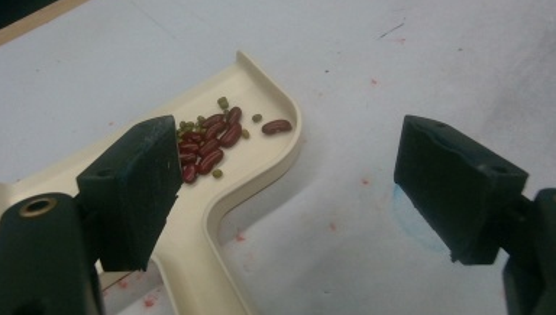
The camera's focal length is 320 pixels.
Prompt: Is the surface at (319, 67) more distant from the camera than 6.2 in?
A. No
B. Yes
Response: B

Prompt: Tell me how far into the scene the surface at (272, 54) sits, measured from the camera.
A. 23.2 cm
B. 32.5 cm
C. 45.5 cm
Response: A

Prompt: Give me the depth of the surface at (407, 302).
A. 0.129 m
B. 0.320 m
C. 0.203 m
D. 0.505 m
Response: A

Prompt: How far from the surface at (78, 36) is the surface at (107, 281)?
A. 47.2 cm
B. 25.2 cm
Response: B

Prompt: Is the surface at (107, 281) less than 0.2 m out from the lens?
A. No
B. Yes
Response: B

